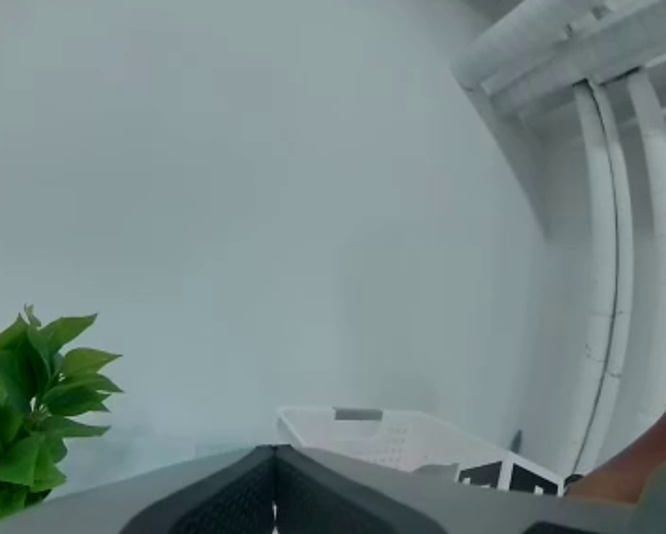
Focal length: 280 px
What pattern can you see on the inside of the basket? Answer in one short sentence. It has a pattern of small holes.
How far from the camera would you say point <310, 49> is, in cm? No need to be exact. Reply in plain English. It's about 71 cm away.
Work out how far point <353, 310> is from the camera's viewpoint. (Unit: cm) No need to be exact. Reply in plain English. Looks like 67 cm.
Between the white perforated laundry basket located at <394, 432> and point <38, 434>, which is further from where the shot was taken? Reply in plain English. Probably the white perforated laundry basket located at <394, 432>.
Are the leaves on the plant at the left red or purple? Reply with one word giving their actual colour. Green
What is the distance between the white perforated laundry basket located at <394, 432> and point <310, 49>, measured point to point, in cm? No need to be exact. Reply in plain English. 92 cm or so.
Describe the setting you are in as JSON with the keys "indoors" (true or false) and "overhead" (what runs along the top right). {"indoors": true, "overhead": "white pipes"}
